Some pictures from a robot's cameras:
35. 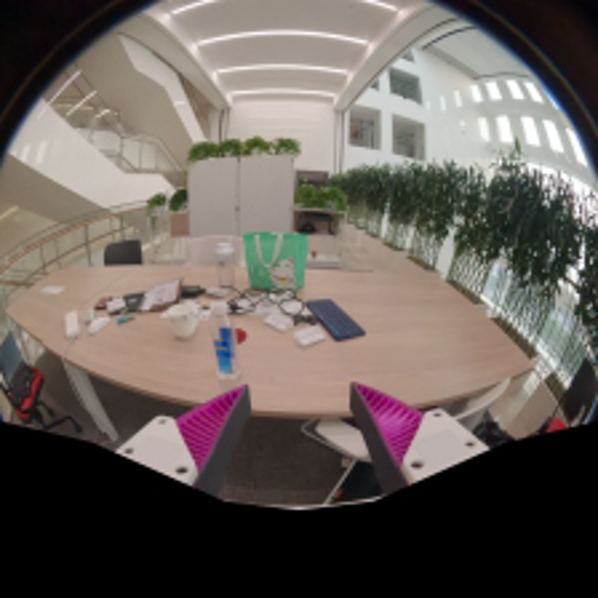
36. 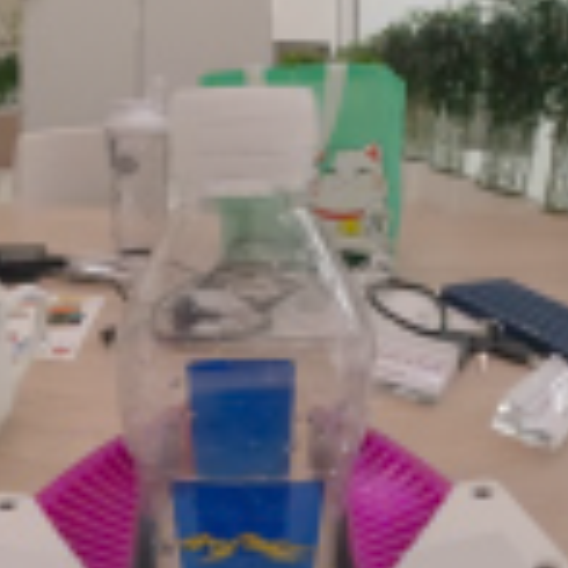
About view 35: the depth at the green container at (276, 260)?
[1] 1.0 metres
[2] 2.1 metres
1
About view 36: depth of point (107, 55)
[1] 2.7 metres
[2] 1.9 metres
1
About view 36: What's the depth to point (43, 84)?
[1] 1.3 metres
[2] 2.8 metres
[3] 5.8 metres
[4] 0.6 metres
2
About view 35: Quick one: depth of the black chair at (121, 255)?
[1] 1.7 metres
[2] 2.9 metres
1
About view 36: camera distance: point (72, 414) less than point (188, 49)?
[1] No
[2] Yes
2
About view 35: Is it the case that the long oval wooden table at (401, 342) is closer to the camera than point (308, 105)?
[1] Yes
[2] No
1
